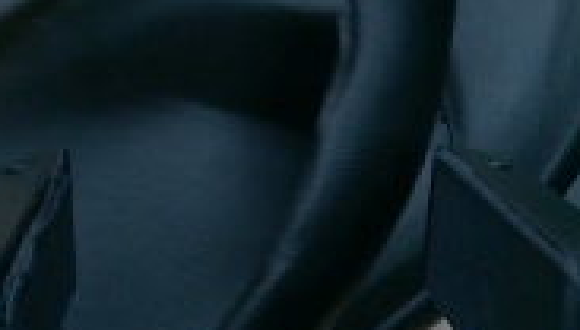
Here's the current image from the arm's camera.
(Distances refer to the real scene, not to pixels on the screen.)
Input: How distant is pixel column 45, row 134 from pixel column 499, row 233? No need to be exact. Tell me briefly.
Output: It's about 12cm.
Input: Measure how far pixel column 258, row 118 and pixel column 64, row 87 are from each other. No need to be exact. Tell me briefly.
Output: Roughly 5cm in a straight line.
Input: Could you estimate how far pixel column 220, row 264 is from the camera? No need to be exact. Tell me briefly.
Output: Pixel column 220, row 264 sits about 16cm away.
